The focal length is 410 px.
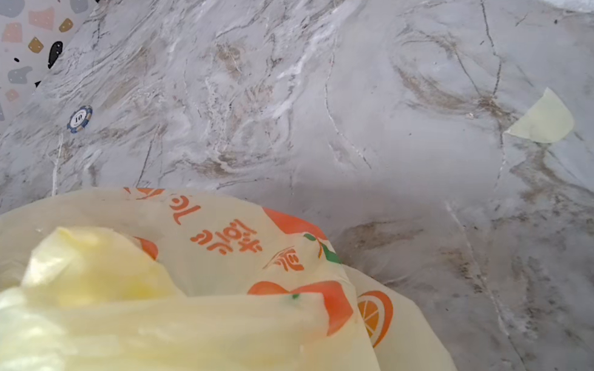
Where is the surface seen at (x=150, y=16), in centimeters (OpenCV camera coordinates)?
(-20.5, -21.7, 58.5)

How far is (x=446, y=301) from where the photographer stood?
0.244 meters

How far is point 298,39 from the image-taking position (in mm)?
426

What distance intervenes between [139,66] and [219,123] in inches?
7.67

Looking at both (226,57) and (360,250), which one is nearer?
(360,250)

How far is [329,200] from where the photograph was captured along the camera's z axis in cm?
31.5

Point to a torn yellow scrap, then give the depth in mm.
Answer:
(540, 118), 279 mm

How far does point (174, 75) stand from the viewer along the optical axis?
0.489 metres

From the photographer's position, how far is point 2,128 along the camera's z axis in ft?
2.199

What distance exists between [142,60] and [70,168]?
158 mm

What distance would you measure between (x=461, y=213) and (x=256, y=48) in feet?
0.917

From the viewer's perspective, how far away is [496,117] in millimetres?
293

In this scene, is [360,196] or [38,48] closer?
[360,196]

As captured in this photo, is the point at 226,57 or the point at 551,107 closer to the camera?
the point at 551,107

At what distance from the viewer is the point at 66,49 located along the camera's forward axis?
659 millimetres

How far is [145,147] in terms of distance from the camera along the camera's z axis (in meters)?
0.448

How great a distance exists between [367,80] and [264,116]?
98 millimetres

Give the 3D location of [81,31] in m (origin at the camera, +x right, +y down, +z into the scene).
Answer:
(-0.344, -0.227, 0.664)
